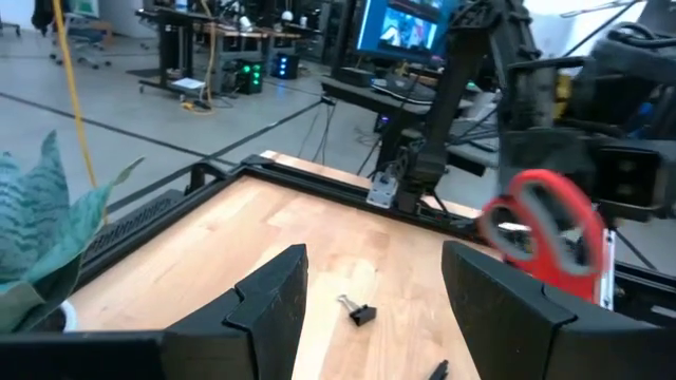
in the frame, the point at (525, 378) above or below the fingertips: Below.
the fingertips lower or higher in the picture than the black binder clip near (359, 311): Higher.
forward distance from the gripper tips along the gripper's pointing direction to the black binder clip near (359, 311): 27.3 cm.
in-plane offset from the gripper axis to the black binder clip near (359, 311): 1.4 cm to the right / 24.5 cm down.
